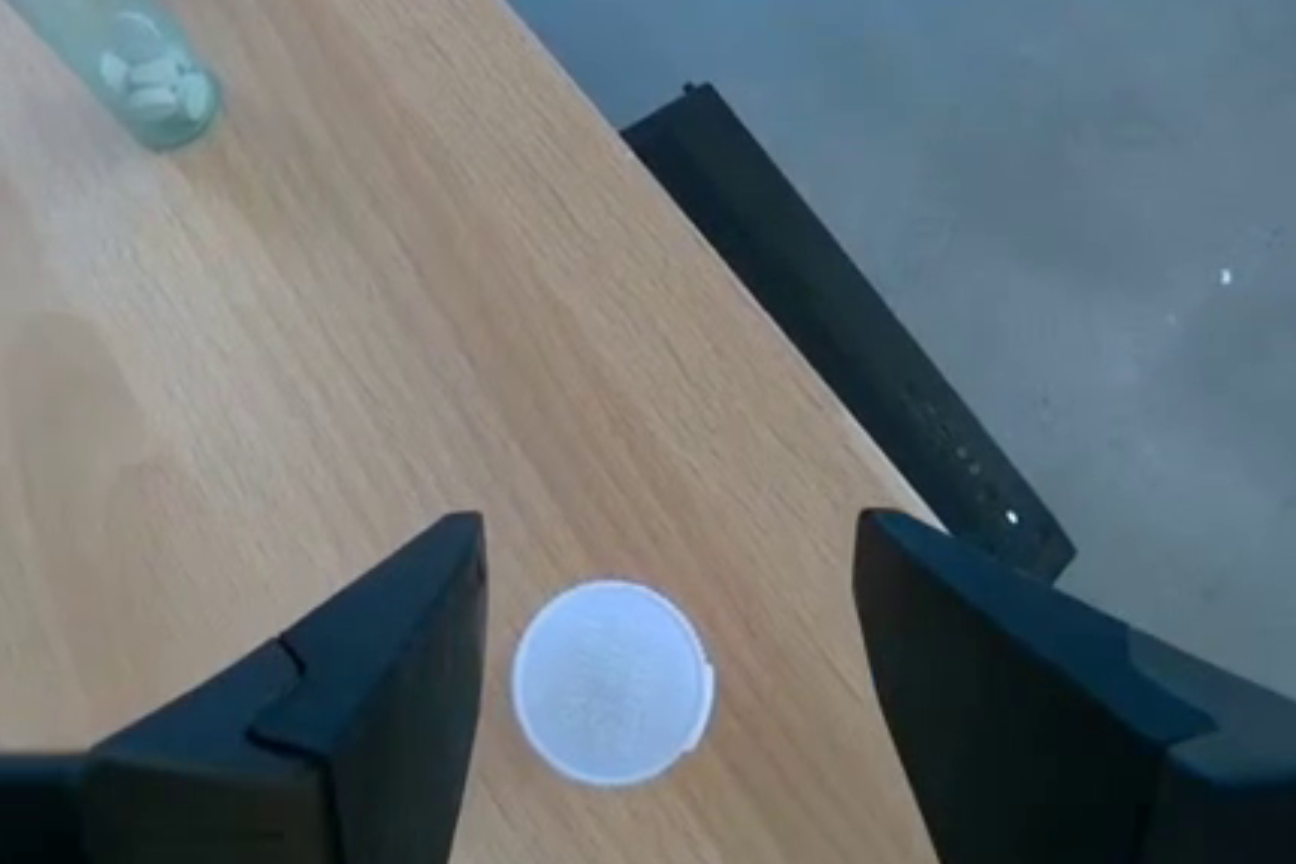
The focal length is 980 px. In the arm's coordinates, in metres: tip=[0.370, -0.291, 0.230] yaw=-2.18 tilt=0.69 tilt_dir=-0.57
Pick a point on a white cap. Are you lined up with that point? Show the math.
White cap: at (611, 663)
Going straight down, the gripper lands at: (663, 619)
Error right in the picture: about -0.009 m
Error up in the picture: about -0.011 m
Picture right, in the arm's axes = (cos(yaw), sin(yaw)) = (cos(-2.18), sin(-2.18)) = (-0.572, -0.820)
Picture up, in the arm's axes = (-sin(yaw), cos(yaw)) = (0.820, -0.572)
Move = error right * picture right + error up * picture up = -0.009 * (-0.572, -0.820) + (-0.011) * (0.820, -0.572) = (-0.004, 0.014) m
Target = tip + move = (0.370, -0.291) + (-0.004, 0.014) = (0.366, -0.277) m
Distance to move = sqrt((-0.004)^2 + 0.014^2) = 0.015 m
Lined up (within 0.02 m)? 0.015 < 0.02, so yes
